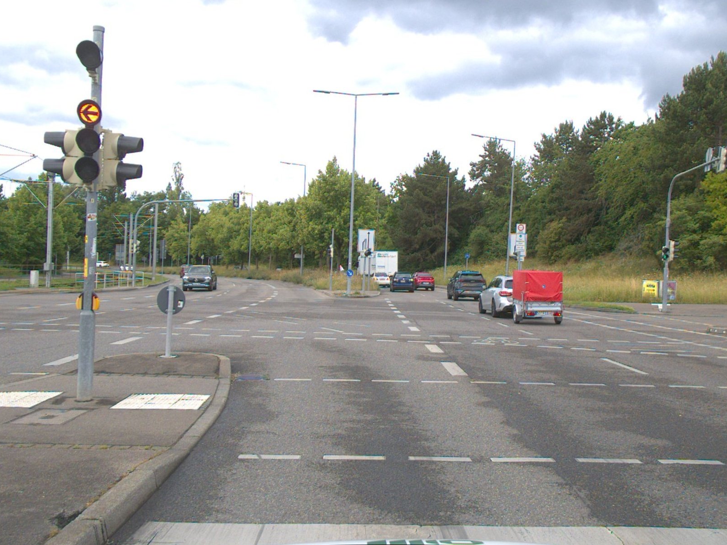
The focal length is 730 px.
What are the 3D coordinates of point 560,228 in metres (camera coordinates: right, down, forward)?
(19.07, -4.05, 70.40)

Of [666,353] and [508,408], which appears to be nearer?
[508,408]

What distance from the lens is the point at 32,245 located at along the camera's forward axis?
76.8 meters

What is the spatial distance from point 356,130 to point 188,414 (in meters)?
36.6

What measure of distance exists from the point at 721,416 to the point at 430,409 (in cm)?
319

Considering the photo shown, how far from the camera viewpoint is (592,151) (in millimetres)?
71520

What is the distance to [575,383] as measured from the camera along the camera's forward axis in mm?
10056

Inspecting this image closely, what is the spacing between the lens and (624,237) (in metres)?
63.8

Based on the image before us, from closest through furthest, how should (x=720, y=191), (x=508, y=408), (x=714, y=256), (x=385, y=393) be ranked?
(x=508, y=408) < (x=385, y=393) < (x=720, y=191) < (x=714, y=256)

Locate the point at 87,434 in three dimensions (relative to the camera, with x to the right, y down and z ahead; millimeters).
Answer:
(-2438, 1366, 6576)

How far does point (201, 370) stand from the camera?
34.2ft

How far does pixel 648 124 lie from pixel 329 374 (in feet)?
208

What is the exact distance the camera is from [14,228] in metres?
71.7

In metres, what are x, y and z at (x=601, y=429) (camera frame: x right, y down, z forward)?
(2.33, 1.47, 7.14)

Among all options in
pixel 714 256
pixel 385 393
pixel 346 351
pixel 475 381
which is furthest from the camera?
pixel 714 256

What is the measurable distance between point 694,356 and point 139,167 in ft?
35.4

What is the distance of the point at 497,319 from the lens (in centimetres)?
2489

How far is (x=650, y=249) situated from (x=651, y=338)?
37786 mm

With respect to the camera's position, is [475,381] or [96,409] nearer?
[96,409]

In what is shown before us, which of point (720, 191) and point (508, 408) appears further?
point (720, 191)

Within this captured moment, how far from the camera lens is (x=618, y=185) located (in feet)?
207

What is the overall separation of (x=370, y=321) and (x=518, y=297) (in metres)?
5.07

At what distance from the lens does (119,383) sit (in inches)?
365
